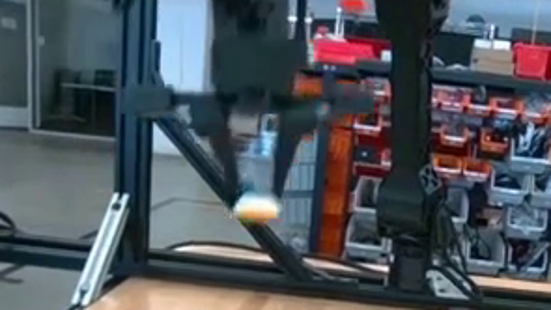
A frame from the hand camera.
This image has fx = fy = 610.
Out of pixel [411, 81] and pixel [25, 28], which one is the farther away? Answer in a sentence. Measured from the camera, the farther of pixel [411, 81] and pixel [25, 28] is pixel [25, 28].
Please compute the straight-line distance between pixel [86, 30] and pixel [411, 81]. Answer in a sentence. Between pixel [86, 30] and pixel [411, 81], the distance is 4.81 meters.
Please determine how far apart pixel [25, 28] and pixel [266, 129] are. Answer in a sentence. In the real scene, pixel [25, 28] and pixel [266, 129] are separated by 5.16 meters, point to point.
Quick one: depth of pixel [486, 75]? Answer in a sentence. The camera's distance to pixel [486, 75] comes out to 2.34 meters.
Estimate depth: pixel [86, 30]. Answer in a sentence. From the lens, pixel [86, 30] is about 5.13 meters away.
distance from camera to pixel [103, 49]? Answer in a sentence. The camera is separated from pixel [103, 49] by 5.12 meters.
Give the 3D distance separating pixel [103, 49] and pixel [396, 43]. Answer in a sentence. The straight-line distance between pixel [103, 49] and pixel [396, 43] is 4.73 meters.
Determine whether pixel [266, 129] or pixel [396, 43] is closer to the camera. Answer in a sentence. Of the two, pixel [266, 129] and pixel [396, 43], the one nearest the camera is pixel [266, 129].
